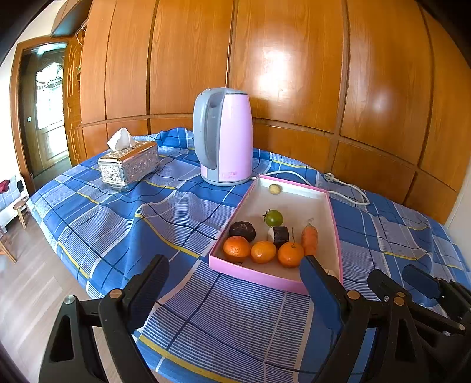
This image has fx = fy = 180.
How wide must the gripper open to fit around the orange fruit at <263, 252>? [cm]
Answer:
4 centimeters
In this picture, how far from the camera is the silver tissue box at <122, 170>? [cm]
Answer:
39 centimeters
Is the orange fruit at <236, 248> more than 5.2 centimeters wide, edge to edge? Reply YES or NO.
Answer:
NO
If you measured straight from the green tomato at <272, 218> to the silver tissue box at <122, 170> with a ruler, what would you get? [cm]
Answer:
38 centimeters
